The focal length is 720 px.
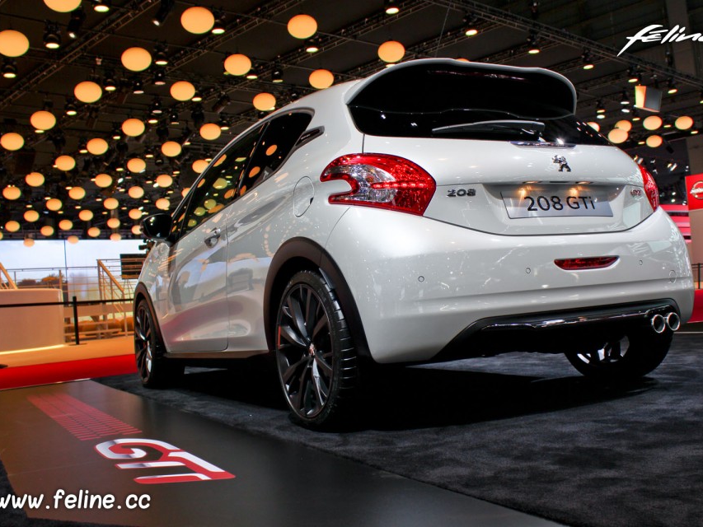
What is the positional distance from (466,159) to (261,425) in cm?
152

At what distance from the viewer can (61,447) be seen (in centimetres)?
322

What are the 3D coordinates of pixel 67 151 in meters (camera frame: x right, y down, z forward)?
(-10.04, -3.99, 25.82)

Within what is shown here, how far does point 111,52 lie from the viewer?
16.6m

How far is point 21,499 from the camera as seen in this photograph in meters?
2.34

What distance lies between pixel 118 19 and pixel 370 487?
13686mm

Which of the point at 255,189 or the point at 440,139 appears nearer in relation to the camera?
the point at 440,139

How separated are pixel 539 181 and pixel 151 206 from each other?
43126 mm

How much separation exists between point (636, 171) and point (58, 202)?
25897mm

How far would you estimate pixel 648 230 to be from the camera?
9.96ft

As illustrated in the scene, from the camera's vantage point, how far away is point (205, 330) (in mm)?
4041

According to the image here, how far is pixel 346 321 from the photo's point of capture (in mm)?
2790

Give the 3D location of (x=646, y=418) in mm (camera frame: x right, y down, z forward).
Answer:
(1158, 610, 2813)

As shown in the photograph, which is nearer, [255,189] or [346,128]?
[346,128]

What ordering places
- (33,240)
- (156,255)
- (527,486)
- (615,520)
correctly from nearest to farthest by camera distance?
(615,520) < (527,486) < (156,255) < (33,240)

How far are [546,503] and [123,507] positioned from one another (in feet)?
4.06

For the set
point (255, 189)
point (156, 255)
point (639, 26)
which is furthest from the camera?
point (639, 26)

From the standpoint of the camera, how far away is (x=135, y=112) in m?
22.1

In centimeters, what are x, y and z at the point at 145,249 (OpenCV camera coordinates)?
(-769, -54, 2713)

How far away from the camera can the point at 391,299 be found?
2.61 m

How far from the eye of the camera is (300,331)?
311 cm

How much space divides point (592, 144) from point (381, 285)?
124 cm

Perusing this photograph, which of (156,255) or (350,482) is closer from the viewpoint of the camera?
(350,482)
